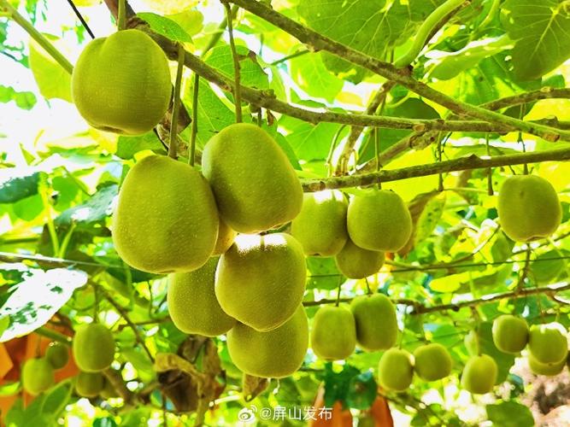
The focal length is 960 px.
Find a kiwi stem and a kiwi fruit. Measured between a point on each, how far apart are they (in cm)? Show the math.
Kiwi stem: pixel (176, 103), depth ~ 51.6 cm
Kiwi fruit: pixel (165, 217), depth ~ 49.8 cm
Offset across the image ~ 6.1 cm
Depth offset = 51.6 - 49.8 = 1.8 cm
Distance = sqrt(offset across the image**2 + depth offset**2) = sqrt(6.1**2 + 1.8**2) = 6.4 cm
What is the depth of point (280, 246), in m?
0.550
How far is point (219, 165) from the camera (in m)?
0.517
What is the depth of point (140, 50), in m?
0.493
